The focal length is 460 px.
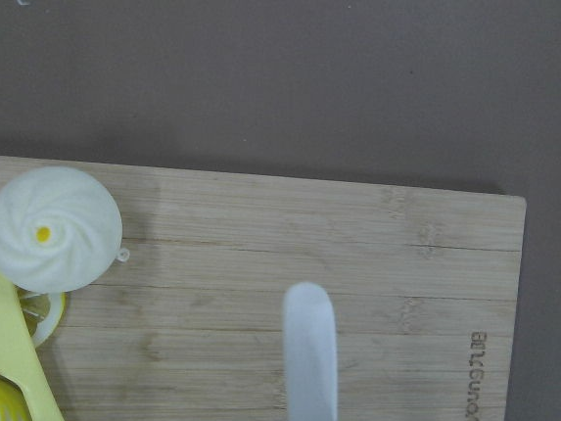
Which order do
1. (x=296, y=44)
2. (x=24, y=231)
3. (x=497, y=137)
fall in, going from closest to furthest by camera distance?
(x=24, y=231) → (x=296, y=44) → (x=497, y=137)

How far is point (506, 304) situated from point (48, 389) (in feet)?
0.859

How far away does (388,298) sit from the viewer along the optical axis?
10.45 inches

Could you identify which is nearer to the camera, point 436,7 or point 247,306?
point 247,306

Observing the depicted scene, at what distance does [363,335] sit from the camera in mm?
264

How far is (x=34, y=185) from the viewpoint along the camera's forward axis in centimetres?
20.0

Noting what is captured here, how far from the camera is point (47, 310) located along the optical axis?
23.0 centimetres

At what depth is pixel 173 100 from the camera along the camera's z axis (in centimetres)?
25.3

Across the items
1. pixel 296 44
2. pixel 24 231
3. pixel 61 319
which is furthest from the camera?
pixel 296 44

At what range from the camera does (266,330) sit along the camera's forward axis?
254 mm

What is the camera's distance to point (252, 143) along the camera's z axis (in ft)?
0.860

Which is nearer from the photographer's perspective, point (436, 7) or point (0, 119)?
point (0, 119)

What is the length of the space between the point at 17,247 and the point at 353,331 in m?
0.178

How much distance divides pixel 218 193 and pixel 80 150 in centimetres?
7.9

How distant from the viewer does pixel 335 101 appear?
269mm

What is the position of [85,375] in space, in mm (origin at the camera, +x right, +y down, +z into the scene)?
(-102, 87, 239)

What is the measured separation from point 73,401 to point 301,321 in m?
0.160

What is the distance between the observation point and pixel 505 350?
0.923ft

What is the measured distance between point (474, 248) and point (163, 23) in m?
0.222

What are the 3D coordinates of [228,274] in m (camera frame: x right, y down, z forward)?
(-0.028, 0.035, 0.249)

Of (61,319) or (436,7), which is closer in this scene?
(61,319)

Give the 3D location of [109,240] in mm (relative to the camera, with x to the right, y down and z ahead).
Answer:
(-80, 14, 213)

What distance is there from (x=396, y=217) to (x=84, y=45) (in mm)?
197
